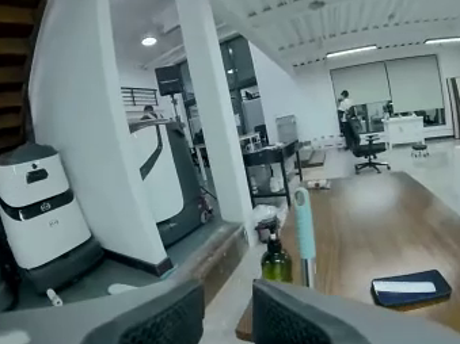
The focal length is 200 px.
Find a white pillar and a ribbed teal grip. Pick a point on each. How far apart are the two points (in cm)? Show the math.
White pillar: pixel (194, 10), depth ≈ 147.8 cm
Ribbed teal grip: pixel (300, 198), depth ≈ 27.2 cm
Offset in the image plane ≈ 155.8 cm
Depth offset = 147.8 - 27.2 = 120.6 cm
Total distance = √(offset in the image plane² + depth offset²) = √(155.8² + 120.6²) = 197.0 cm
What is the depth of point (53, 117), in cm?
144.1
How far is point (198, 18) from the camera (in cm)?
148.9
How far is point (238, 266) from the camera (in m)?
1.669
